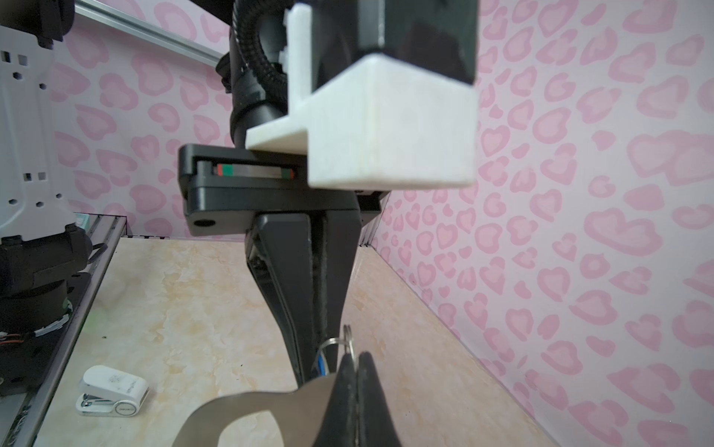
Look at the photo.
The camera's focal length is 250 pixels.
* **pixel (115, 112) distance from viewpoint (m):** 0.53
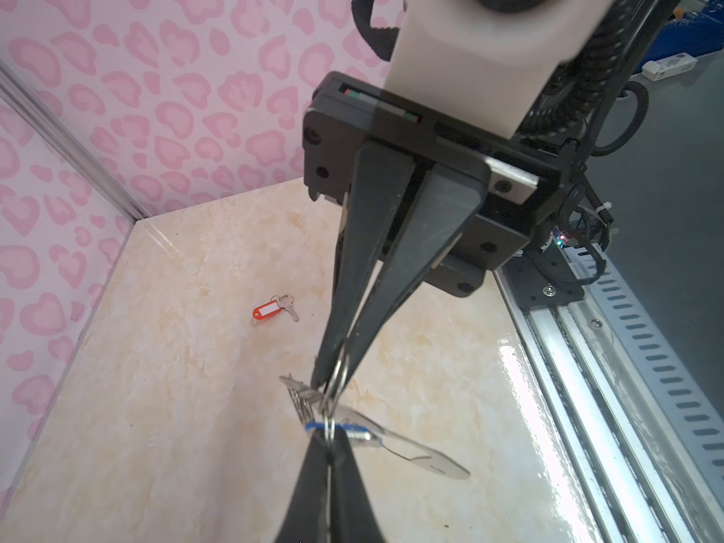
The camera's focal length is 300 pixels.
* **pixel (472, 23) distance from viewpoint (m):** 0.07
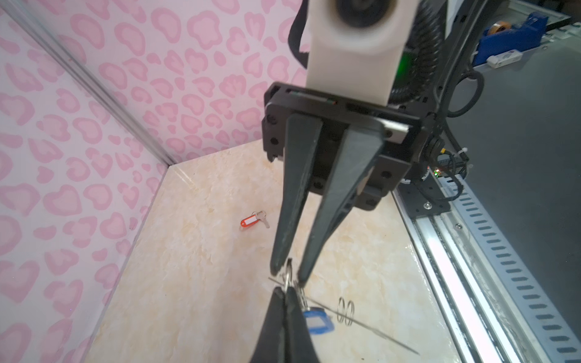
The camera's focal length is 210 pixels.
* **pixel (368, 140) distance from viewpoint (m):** 0.11
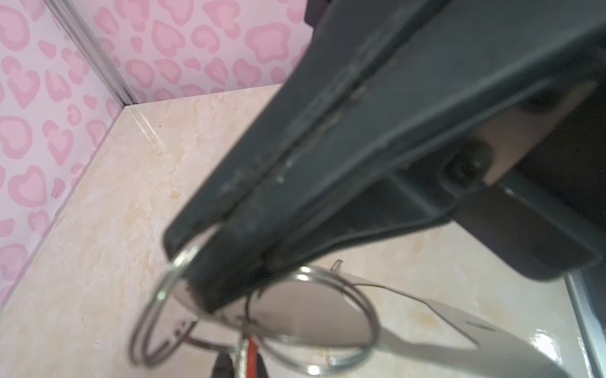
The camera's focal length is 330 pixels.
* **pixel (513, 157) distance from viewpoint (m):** 0.08
